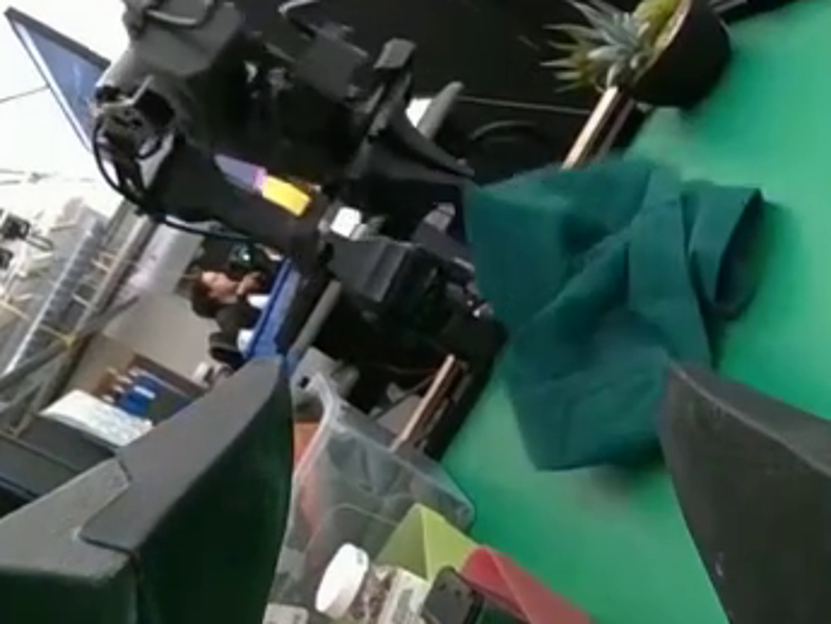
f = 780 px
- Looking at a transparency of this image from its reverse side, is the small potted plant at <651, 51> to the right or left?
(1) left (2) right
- (1)
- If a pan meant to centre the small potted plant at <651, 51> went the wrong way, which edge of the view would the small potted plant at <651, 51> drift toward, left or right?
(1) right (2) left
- (1)
